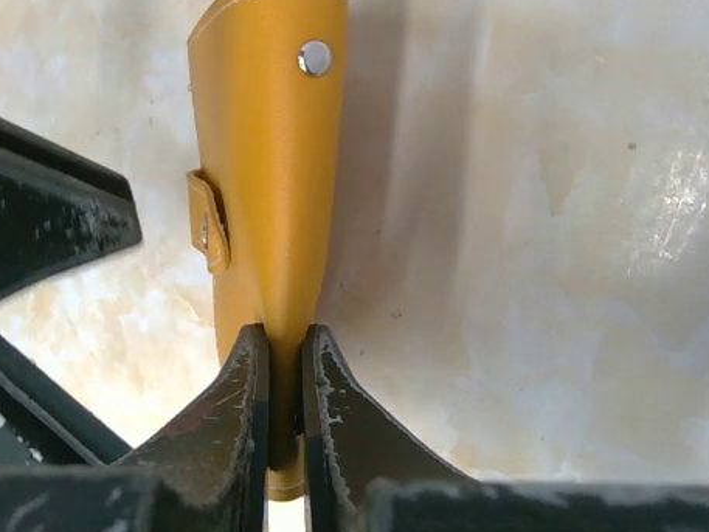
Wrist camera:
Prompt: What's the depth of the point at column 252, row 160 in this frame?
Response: 0.131m

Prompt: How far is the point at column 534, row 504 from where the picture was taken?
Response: 0.033m

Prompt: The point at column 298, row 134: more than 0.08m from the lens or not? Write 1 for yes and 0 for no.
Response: 1

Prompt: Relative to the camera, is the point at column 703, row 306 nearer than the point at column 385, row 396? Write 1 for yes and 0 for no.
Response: 1

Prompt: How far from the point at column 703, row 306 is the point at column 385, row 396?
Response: 0.080m

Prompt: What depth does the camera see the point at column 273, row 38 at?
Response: 0.125m

